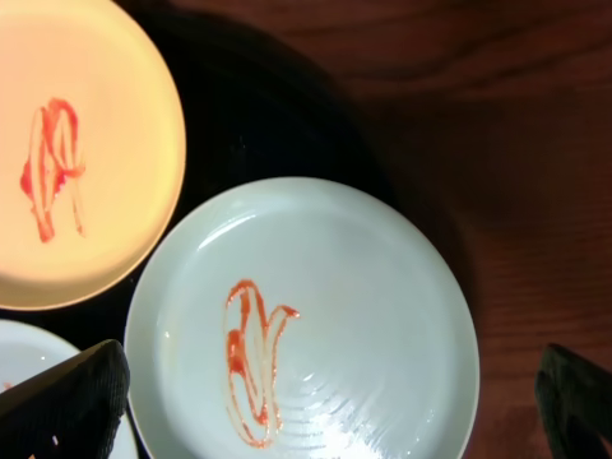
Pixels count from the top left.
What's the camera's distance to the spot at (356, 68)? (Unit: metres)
0.247 metres
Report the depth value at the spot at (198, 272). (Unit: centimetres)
23.4 centimetres
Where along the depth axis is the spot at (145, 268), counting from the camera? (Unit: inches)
9.0 inches
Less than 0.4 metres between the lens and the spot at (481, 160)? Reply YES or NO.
YES
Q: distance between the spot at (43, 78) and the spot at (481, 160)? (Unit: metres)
0.259 metres
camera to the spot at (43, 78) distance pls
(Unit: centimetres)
24.6 centimetres
